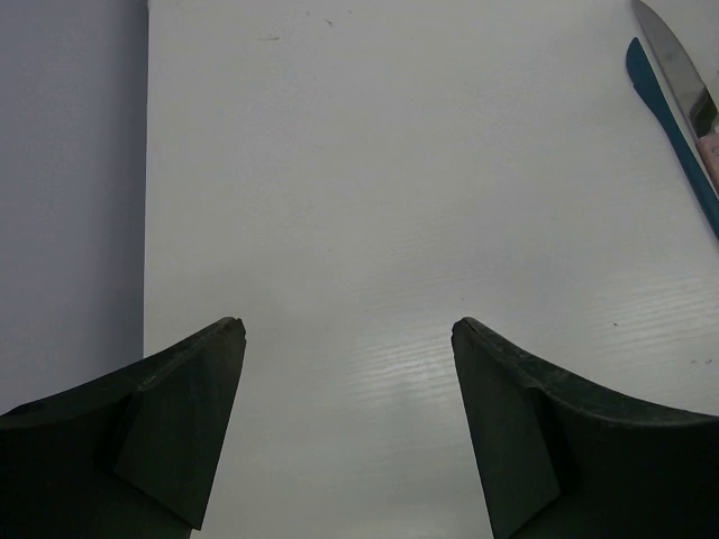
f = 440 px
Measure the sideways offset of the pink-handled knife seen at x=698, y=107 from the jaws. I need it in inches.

My estimate is 8.6 in right.

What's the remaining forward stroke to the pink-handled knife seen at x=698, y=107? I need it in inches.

Around 6.8 in to go.

